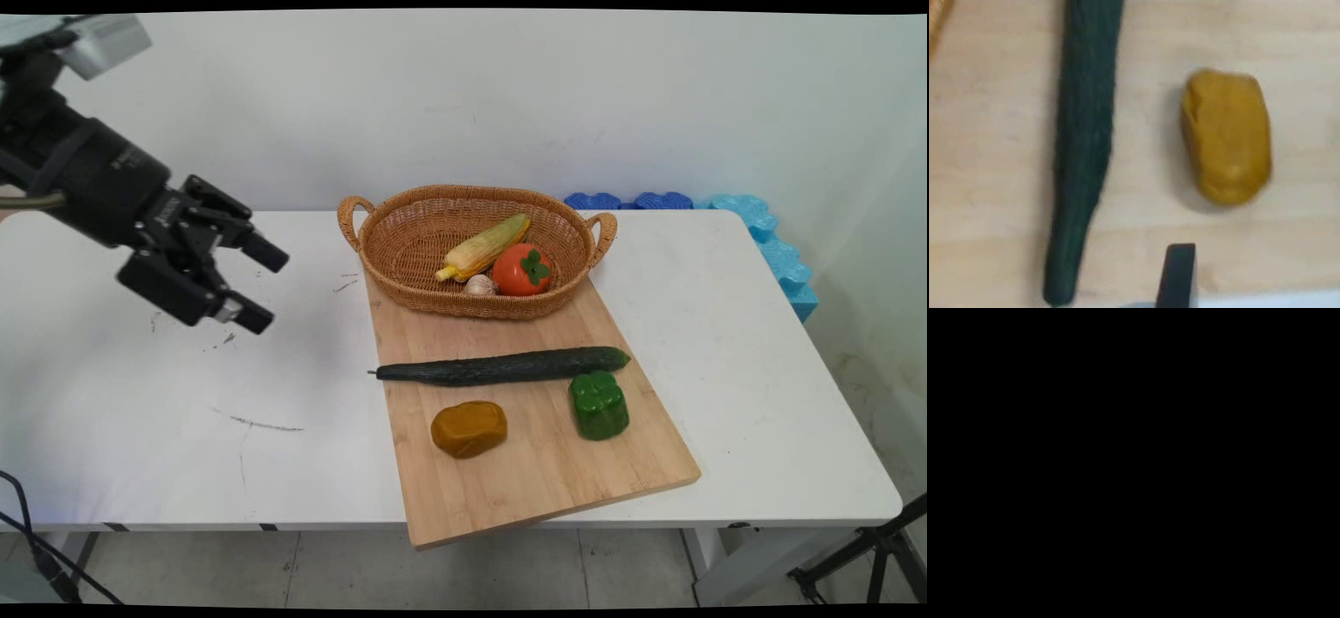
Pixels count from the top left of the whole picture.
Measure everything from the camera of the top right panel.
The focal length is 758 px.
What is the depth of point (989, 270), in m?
0.451
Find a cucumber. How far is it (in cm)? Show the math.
Pixel: (1089, 78)
Endpoints: (1059, 93), (1113, 99)
Span in pixels = √((1113 - 1059)² + (99 - 93)²) = 54 px
Physical span ≈ 3.3 cm
Depth = focal length · physical span / span in pixels = 758 · 3.3 / 54 = 46.3 cm
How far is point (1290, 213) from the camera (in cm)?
50.6
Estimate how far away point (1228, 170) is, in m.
0.459
